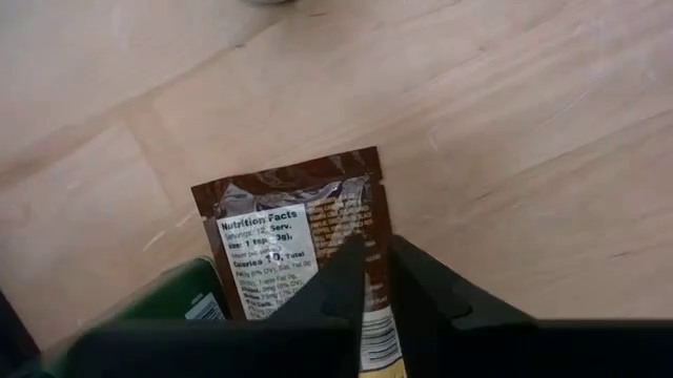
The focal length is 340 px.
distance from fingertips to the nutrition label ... 56 millimetres
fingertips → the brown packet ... 50 millimetres
